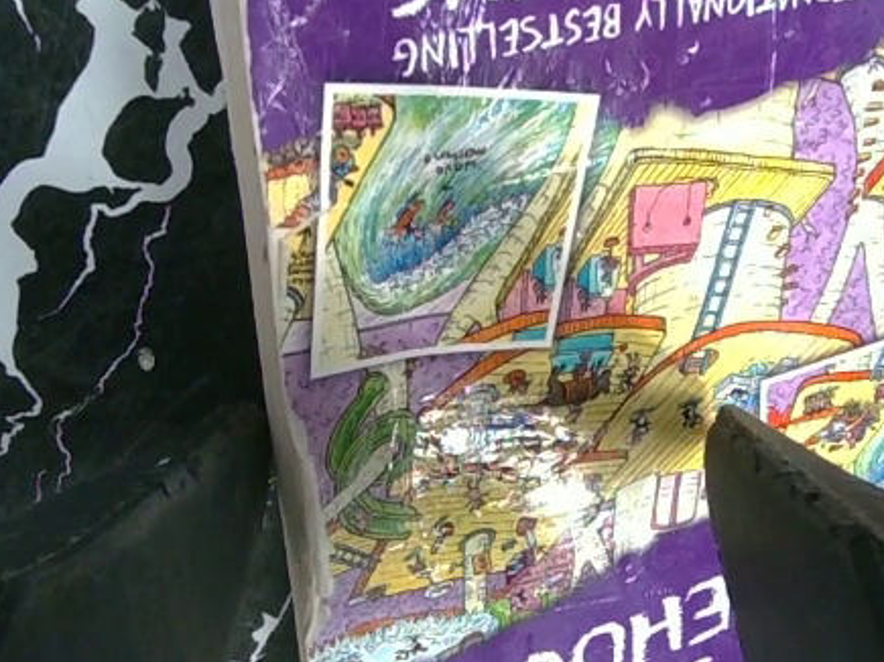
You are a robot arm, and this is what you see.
Question: Am I to the right of the book near (635, 51), meaning I should slide left?
A. No
B. Yes
Answer: A

